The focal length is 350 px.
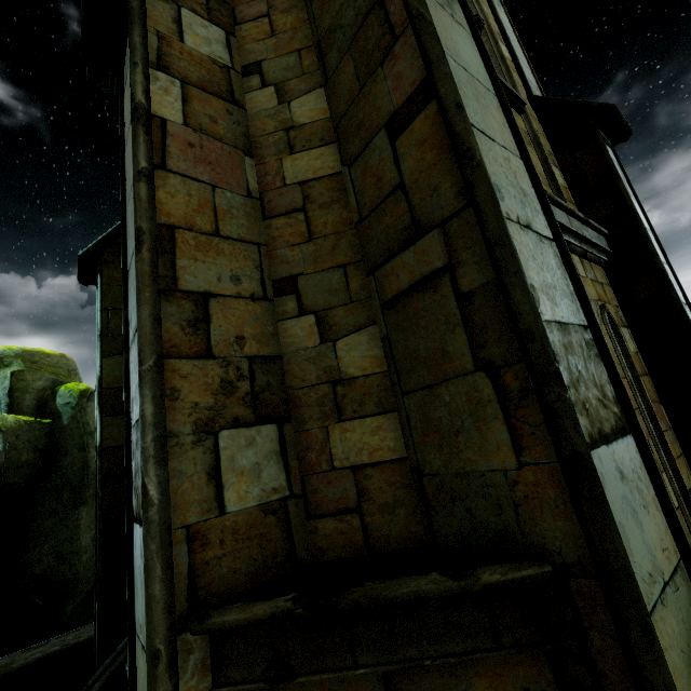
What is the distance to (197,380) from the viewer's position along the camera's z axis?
1.89 m

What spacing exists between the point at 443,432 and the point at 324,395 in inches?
29.2

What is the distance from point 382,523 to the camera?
193 cm

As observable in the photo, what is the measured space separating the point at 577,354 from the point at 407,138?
4.95ft

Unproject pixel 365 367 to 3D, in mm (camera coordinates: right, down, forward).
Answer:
(125, 138, 2156)

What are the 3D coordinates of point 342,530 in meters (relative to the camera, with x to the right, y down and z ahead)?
(-0.02, 1.05, 1.95)

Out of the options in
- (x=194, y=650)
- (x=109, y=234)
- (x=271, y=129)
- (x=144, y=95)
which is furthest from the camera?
(x=109, y=234)

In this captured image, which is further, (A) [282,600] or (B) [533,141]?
(B) [533,141]

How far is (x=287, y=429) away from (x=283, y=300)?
853 millimetres

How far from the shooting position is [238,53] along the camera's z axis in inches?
117

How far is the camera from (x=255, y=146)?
2.71 meters

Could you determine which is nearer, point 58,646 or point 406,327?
point 406,327

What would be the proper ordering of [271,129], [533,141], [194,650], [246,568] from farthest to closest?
[533,141], [271,129], [246,568], [194,650]

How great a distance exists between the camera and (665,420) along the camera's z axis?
4086mm

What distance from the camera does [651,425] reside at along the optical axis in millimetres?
3582

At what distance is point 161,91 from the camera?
7.80 feet

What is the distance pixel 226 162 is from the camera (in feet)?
8.23

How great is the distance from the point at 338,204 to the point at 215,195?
2.77 feet

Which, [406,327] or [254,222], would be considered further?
[254,222]

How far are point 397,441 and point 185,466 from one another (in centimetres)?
115

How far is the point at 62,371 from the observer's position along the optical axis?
372 inches

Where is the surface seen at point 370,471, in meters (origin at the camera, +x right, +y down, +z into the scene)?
(0.15, 0.73, 2.00)

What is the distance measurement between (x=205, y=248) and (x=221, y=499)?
1.48 m
